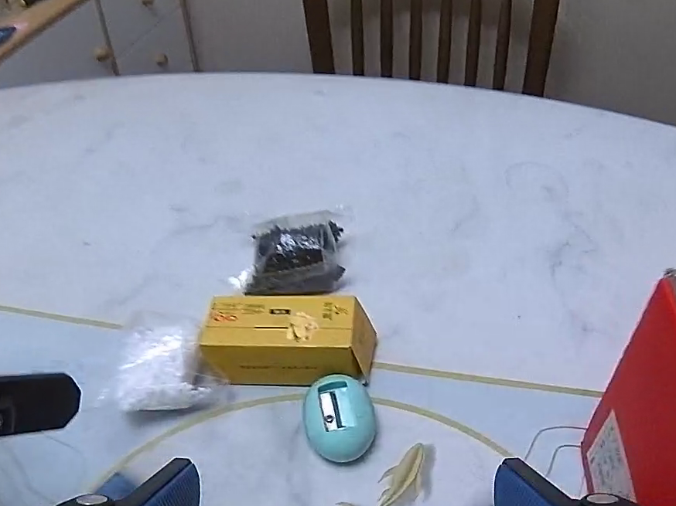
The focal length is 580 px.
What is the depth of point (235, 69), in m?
1.17
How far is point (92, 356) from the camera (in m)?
0.29
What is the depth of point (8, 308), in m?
0.32
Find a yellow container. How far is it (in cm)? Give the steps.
Pixel: (257, 339)
Opposite edges: (288, 297), (288, 385)
Size in the image = 385 - 297 = 88 px
Actual size ≈ 4.1 cm
Distance from the camera = focal length × actual size / size in the image = 580 × 4.1 / 88 = 27.0 cm
